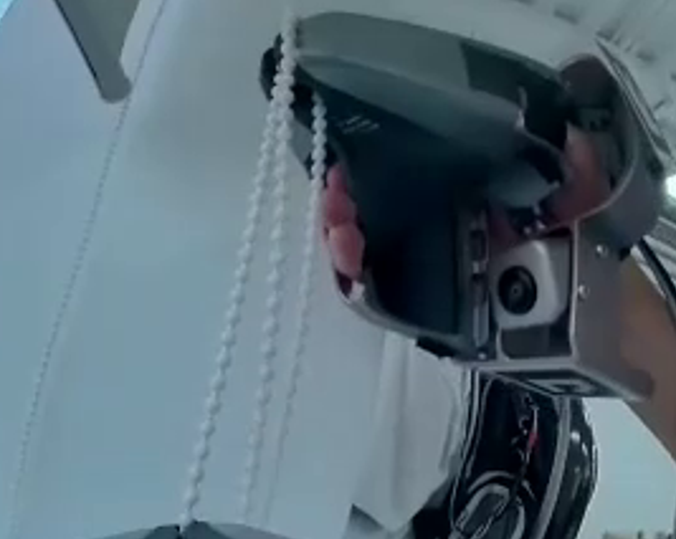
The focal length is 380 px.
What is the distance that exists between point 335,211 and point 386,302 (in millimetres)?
39

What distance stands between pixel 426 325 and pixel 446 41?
0.320ft

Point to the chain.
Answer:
(231, 332)

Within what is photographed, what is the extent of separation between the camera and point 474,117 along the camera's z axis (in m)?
0.13

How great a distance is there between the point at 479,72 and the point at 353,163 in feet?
0.17

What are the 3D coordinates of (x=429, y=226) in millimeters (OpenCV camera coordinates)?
(33, -16, 150)

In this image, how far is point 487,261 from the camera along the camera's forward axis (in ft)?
0.50

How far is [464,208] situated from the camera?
0.15m

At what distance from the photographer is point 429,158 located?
142 mm

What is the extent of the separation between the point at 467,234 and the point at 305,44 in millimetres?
85

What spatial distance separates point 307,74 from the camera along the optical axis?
4.64 inches

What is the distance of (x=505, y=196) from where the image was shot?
0.15 m

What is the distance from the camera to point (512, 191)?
0.15 metres

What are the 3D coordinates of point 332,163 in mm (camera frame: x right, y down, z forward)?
(-1, -40, 151)

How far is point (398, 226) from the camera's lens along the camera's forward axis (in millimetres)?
147
